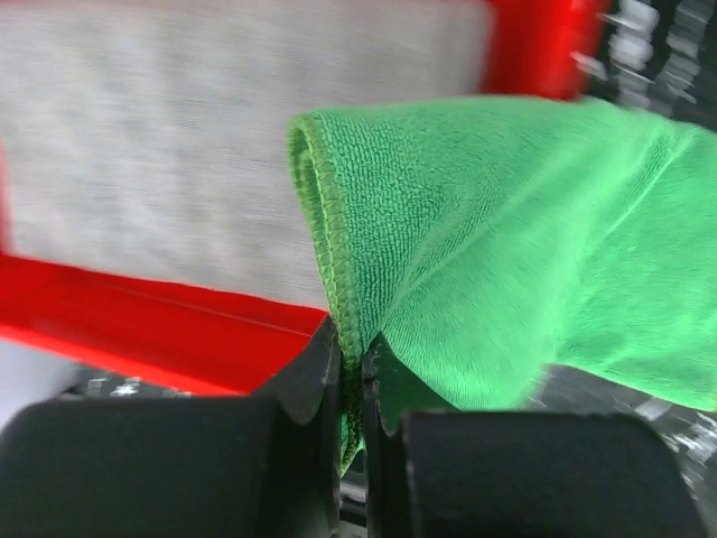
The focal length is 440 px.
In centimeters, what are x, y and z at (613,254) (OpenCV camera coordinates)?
(13.4, -1.0, 22.9)

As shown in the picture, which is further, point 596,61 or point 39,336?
point 39,336

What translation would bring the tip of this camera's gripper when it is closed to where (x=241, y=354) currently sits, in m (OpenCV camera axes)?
(-0.083, 0.039, 0.162)

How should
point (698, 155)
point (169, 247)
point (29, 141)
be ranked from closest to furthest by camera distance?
point (698, 155), point (169, 247), point (29, 141)

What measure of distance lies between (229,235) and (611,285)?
22.4 cm

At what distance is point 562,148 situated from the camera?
18.9cm

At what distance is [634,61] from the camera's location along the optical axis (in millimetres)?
226

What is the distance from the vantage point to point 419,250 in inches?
5.32

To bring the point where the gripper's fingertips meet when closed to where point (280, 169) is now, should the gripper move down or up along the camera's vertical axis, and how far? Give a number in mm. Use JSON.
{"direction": "up", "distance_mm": 79}

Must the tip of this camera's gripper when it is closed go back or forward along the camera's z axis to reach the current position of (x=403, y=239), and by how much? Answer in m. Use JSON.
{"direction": "back", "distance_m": 0.019}

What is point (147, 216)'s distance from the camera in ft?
0.944

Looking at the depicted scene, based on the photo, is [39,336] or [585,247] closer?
[585,247]

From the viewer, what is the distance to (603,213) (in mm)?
215

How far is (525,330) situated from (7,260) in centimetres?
41.5

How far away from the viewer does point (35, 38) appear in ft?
0.939

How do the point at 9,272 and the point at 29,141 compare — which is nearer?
the point at 29,141

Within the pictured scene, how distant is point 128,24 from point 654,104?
1.000 ft

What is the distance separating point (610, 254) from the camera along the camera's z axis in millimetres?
229

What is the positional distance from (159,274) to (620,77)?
1.001ft

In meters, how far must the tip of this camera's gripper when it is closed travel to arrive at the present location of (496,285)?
0.080

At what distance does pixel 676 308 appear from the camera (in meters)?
0.233

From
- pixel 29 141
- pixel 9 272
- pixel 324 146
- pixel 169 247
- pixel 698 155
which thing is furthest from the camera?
pixel 9 272

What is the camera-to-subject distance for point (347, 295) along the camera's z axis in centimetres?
11.9

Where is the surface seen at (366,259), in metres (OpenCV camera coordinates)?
(0.002, -0.004, 0.124)

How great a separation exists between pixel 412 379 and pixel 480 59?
0.612 feet

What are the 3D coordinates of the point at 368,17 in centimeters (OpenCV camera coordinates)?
(0.4, -13.3, 22.5)

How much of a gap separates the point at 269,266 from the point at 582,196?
180 mm
